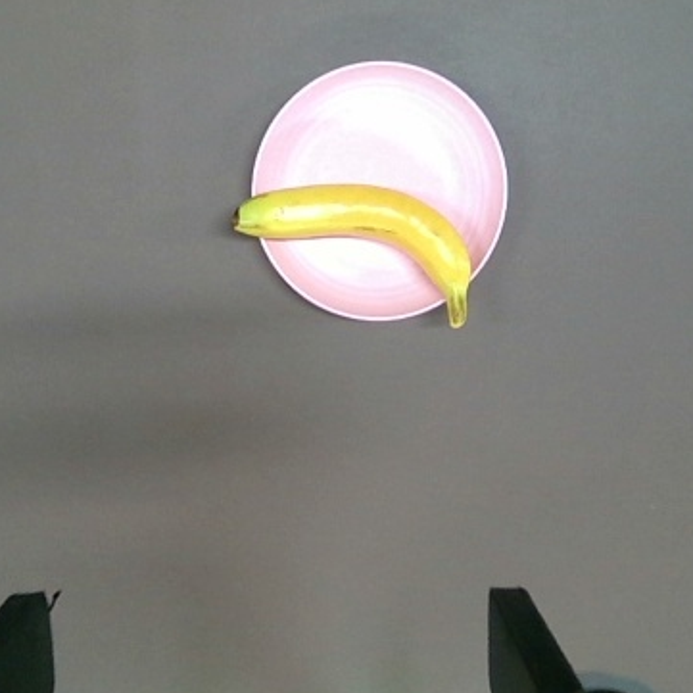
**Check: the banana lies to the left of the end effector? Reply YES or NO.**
NO.

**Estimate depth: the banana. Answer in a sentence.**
Relative to the camera, the banana sits at a depth of 0.555 m.

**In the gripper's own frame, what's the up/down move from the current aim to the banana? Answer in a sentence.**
The up/down offset of the banana from the tool axis, in the gripper's own frame, is 0.105 m up.

